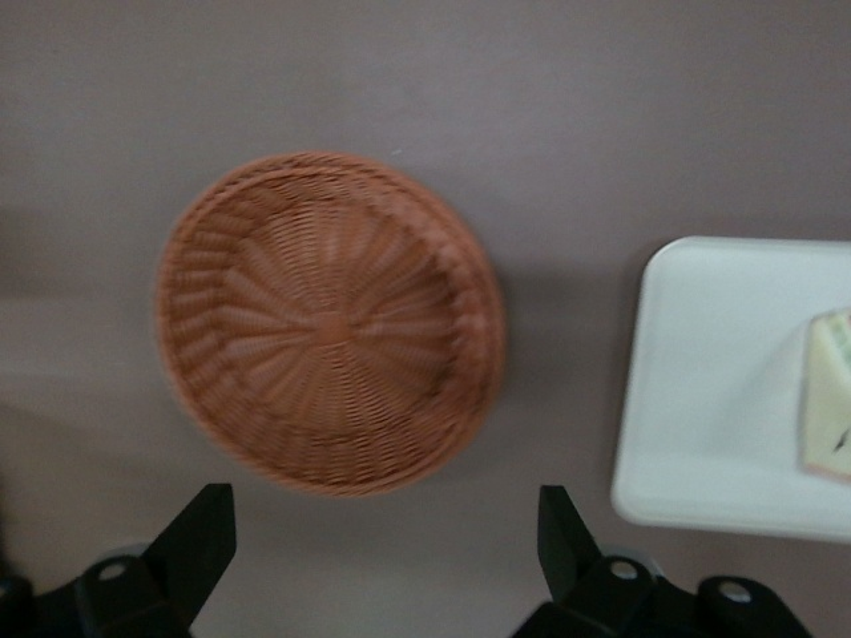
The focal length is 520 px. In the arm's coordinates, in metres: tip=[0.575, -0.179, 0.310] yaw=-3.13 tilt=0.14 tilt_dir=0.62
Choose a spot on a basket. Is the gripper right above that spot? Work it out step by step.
Basket: at (333, 326)
Spot straight below the gripper: (450, 306)
Gap right in the picture ≈ -0.104 m
Gap up in the picture ≈ -0.020 m
Picture right, in the arm's axes = (cos(yaw), sin(yaw)) = (cos(-3.13), sin(-3.13)) = (-1.000, -0.012)
Picture up, in the arm's axes = (-sin(yaw), cos(yaw)) = (0.012, -1.000)
Move = gap right × picture right + gap up × picture up = -0.104 × (-1.000, -0.012) + (-0.020) × (0.012, -1.000) = (0.104, 0.021) m
Goal = tip + move = (0.575, -0.179) + (0.104, 0.021) = (0.679, -0.158) m
Length of the move = √(0.104² + 0.021²) = 0.106 m
Lined up (within 0.02 m)? 0.106 ≥ 0.02, so no
